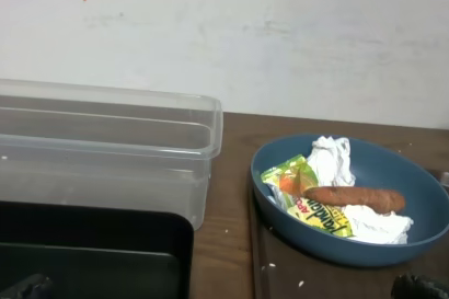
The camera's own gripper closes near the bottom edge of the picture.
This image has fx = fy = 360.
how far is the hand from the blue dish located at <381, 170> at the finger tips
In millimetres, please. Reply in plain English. Straight-line range from the fingertips to the blue dish located at <381, 170>: 380 millimeters.
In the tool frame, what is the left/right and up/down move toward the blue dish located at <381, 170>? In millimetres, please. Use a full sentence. To center the blue dish located at <381, 170> on the tool axis, the gripper moves 189 millimeters right and 119 millimeters down.
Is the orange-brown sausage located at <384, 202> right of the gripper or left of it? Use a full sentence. With respect to the fingers, the orange-brown sausage located at <384, 202> is located on the right.
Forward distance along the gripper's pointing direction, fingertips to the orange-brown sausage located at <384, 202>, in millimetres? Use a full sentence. In the pointing direction, the distance still to close between the jaws and the orange-brown sausage located at <384, 202> is 248 millimeters.
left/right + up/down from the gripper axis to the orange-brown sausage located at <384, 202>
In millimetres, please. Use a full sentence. Aligning the claw with the orange-brown sausage located at <384, 202> in the gripper's frame takes 170 millimeters right and 126 millimeters down.
